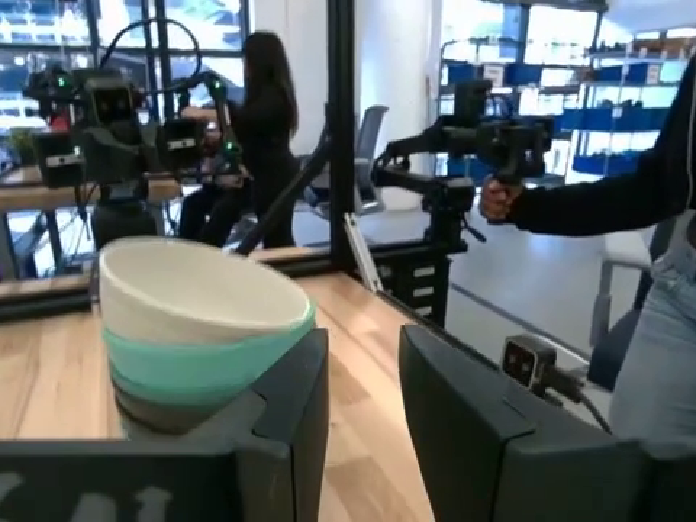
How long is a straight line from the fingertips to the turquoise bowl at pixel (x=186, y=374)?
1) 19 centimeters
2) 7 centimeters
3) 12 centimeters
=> 1
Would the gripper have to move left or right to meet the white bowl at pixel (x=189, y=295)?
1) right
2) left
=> 2
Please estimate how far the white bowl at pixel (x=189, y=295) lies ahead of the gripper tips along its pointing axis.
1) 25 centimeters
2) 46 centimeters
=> 1
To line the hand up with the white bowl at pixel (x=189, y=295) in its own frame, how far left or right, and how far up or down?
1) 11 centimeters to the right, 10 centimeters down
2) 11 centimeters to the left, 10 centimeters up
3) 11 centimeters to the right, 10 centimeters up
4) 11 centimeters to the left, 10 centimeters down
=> 4
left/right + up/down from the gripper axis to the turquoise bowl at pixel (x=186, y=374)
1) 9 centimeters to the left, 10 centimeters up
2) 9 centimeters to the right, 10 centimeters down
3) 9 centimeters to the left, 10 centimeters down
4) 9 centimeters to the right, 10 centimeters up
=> 3
